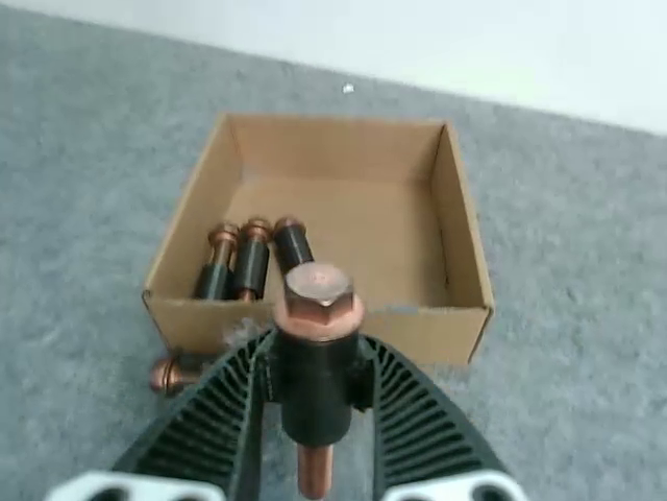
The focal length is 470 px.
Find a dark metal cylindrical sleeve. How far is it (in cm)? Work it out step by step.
Location: (253, 251)
Edges: (235, 265), (267, 270)
Size in pixels = √((267 - 235)² + (270 - 265)²) = 32 px
Physical size ≈ 1.8 cm
Depth = focal length · physical size / size in pixels = 470 · 1.8 / 32 = 26.4 cm
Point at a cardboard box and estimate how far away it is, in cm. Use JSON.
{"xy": [376, 188], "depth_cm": 33.6}
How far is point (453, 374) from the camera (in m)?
0.237
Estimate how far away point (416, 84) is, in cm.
44.9
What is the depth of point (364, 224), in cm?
31.0
